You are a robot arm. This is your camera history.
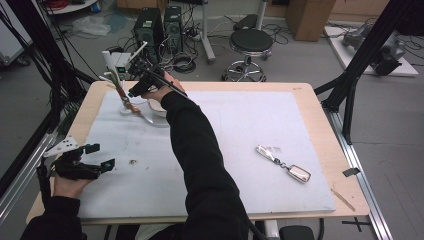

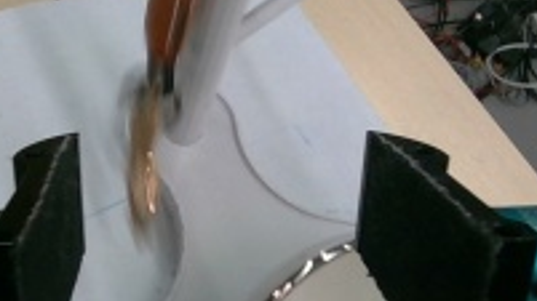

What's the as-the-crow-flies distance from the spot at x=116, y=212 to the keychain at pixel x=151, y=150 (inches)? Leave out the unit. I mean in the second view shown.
1.4
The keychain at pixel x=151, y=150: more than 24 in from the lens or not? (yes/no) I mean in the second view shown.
no
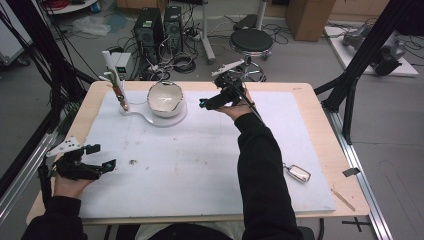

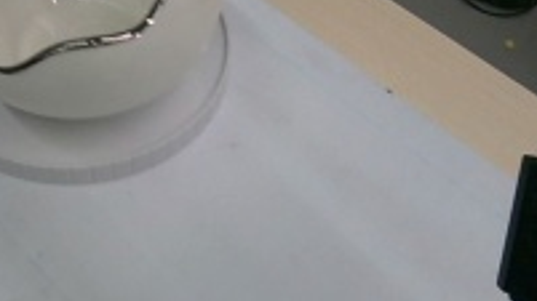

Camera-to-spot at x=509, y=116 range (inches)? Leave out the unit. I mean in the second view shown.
49.5
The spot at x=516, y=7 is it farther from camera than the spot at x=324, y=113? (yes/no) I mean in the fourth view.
yes
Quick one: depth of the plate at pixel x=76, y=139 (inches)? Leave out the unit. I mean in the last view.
10.7
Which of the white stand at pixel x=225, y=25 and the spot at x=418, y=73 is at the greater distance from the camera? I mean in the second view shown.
spot at x=418, y=73
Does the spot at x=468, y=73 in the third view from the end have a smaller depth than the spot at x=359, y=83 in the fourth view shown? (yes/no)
no
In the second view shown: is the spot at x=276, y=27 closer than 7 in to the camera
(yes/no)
no
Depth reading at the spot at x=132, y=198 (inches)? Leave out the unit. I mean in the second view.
11.0
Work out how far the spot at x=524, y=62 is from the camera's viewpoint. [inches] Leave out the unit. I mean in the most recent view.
51.9
